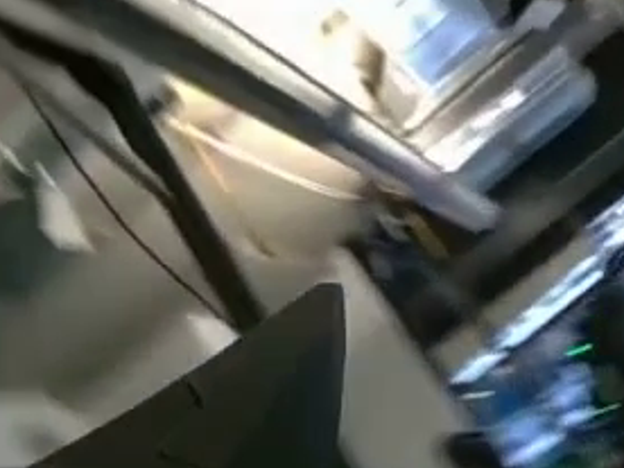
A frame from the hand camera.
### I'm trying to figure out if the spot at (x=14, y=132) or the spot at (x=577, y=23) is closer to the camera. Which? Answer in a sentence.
Of the spot at (x=14, y=132) and the spot at (x=577, y=23), the shallower in depth is the spot at (x=14, y=132).

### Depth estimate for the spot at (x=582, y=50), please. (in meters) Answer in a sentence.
The spot at (x=582, y=50) has a depth from the camera of 3.20 meters.

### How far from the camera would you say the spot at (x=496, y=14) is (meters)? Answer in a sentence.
The spot at (x=496, y=14) appears at a camera distance of 2.85 meters.

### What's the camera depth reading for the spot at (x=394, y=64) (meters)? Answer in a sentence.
The spot at (x=394, y=64) is at a depth of 2.81 meters.

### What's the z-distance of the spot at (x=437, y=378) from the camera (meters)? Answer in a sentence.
From where the picture was taken, the spot at (x=437, y=378) is about 3.06 meters away.

